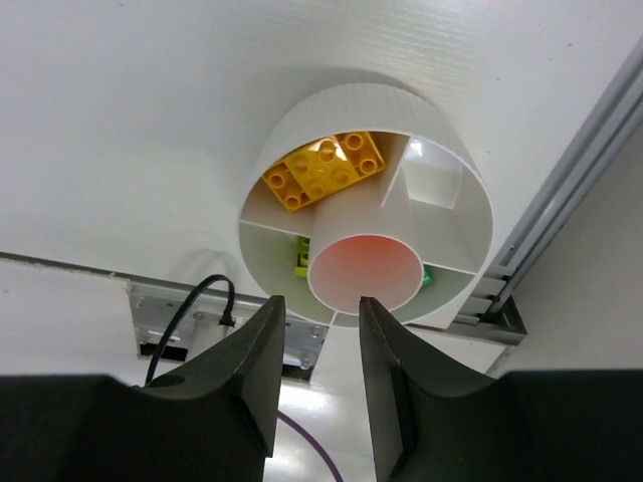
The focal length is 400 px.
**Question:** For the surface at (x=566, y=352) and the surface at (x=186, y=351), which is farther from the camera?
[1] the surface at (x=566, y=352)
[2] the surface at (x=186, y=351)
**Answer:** 2

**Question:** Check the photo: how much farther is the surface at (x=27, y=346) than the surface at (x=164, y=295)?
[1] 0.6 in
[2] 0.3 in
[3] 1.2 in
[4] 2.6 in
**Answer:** 4

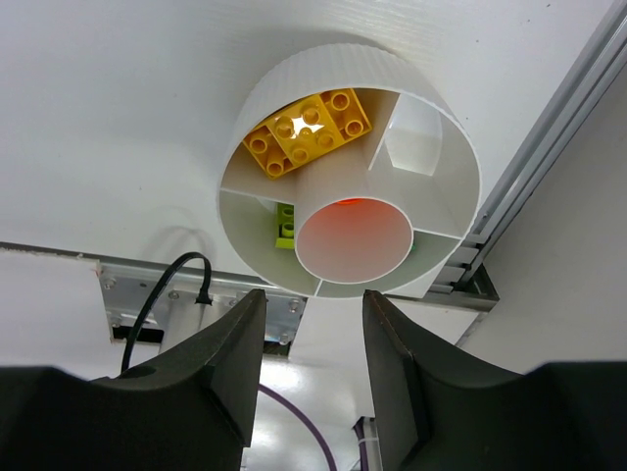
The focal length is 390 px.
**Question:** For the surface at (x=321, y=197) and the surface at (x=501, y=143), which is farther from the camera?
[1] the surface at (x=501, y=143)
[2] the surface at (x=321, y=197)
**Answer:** 1

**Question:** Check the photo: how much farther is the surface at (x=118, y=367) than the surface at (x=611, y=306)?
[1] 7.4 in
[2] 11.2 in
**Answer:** 1

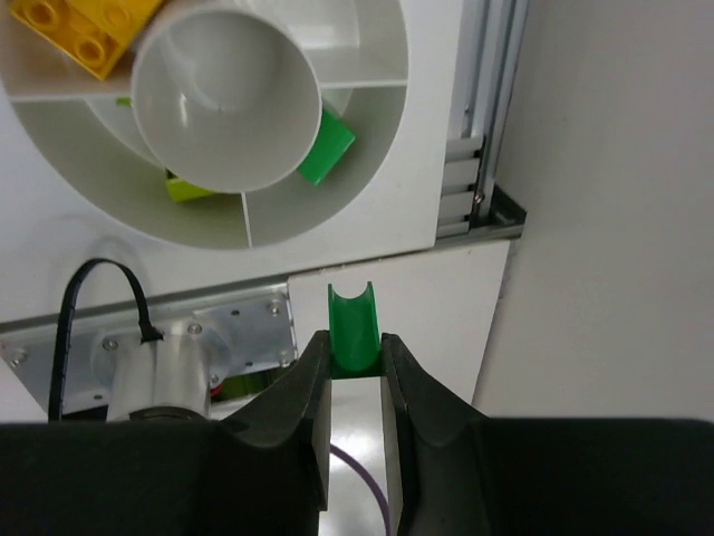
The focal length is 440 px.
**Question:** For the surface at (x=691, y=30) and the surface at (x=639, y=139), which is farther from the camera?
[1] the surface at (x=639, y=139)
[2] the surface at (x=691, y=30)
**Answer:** 1

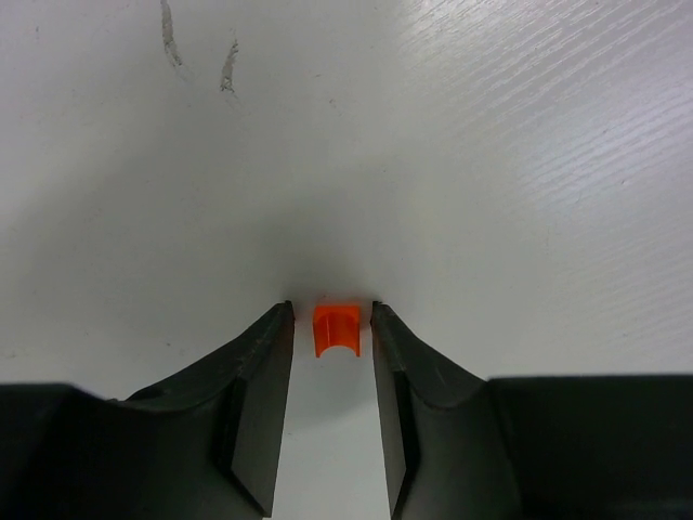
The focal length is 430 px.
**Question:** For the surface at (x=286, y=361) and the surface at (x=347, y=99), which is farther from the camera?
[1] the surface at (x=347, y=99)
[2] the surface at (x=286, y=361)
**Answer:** 2

